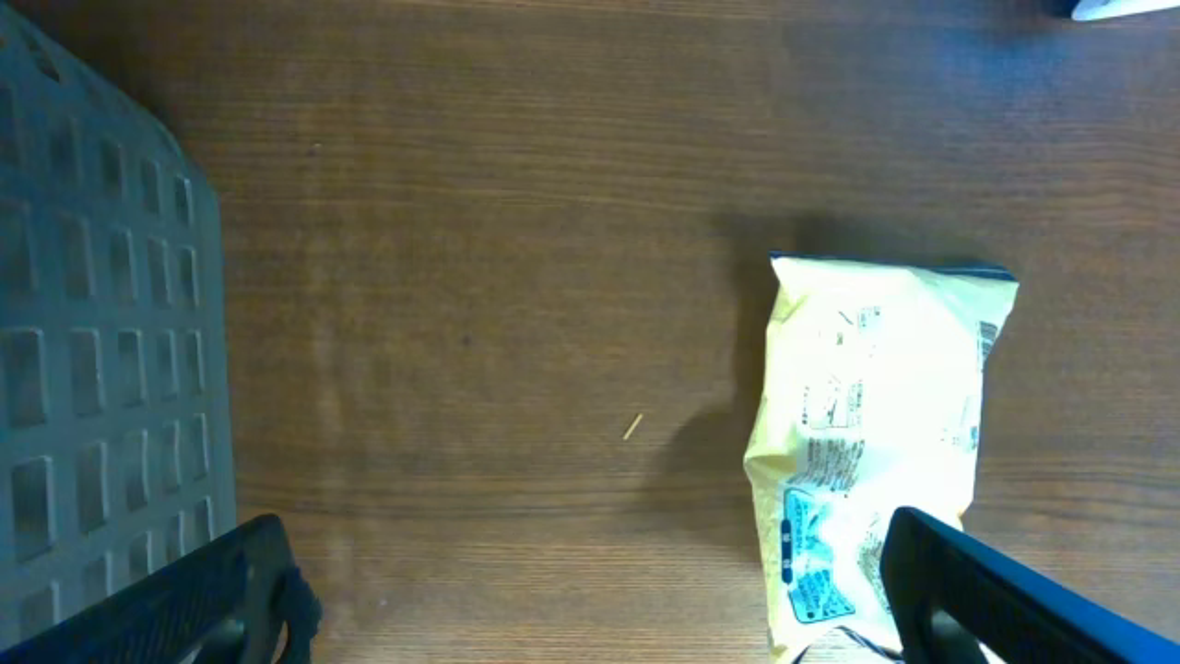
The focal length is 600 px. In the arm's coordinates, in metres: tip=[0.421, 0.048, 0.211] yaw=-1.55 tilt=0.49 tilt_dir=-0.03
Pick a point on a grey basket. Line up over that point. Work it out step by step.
Grey basket: pixel (117, 460)
Where the gripper would land: (580, 410)
Gap right in the picture ≈ -0.170 m
Gap up in the picture ≈ -0.009 m
Picture right, in the arm's axes = (cos(yaw), sin(yaw)) = (cos(-1.55), sin(-1.55)) = (0.021, -1.000)
Picture up, in the arm's axes = (-sin(yaw), cos(yaw)) = (1.000, 0.021)
Move = gap right × picture right + gap up × picture up = -0.170 × (0.021, -1.000) + (-0.009) × (1.000, 0.021) = (-0.013, 0.170) m
Target = tip + move = (0.421, 0.048) + (-0.013, 0.170) = (0.408, 0.218) m
Distance to move = √((-0.013)² + 0.170²) = 0.170 m
Lined up already (within 0.02 m)? 0.170 ≥ 0.02, so no
